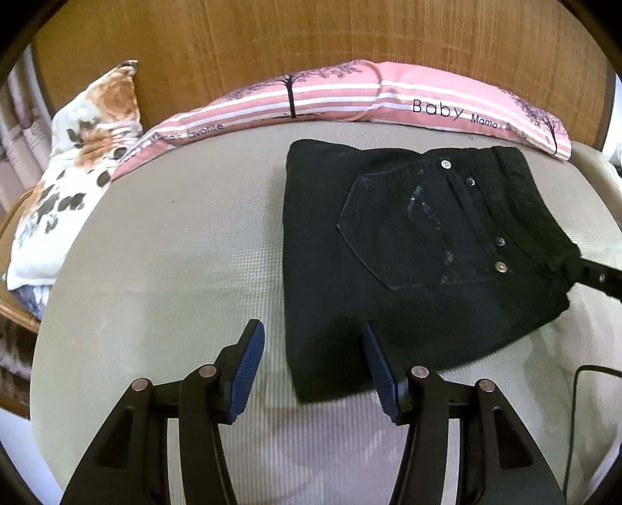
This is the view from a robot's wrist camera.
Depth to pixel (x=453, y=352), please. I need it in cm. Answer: 12.9 cm
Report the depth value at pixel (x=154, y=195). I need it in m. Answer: 0.288 m
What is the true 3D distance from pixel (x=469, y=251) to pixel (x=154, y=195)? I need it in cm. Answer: 38.9 cm
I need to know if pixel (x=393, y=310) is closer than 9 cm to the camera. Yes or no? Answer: no
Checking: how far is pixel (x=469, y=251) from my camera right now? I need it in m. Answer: 0.157 m
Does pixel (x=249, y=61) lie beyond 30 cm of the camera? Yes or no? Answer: yes
